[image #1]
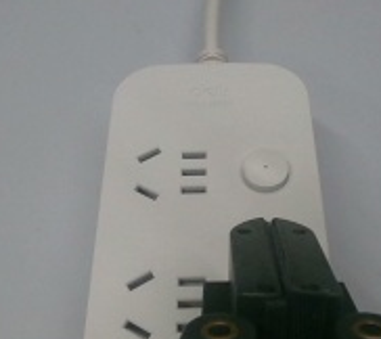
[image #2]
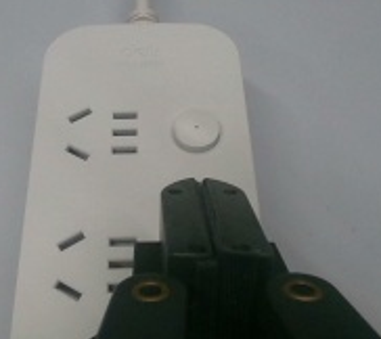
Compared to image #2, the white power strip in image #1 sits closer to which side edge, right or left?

Right.

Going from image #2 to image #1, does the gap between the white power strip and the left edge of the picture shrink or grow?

Grow.

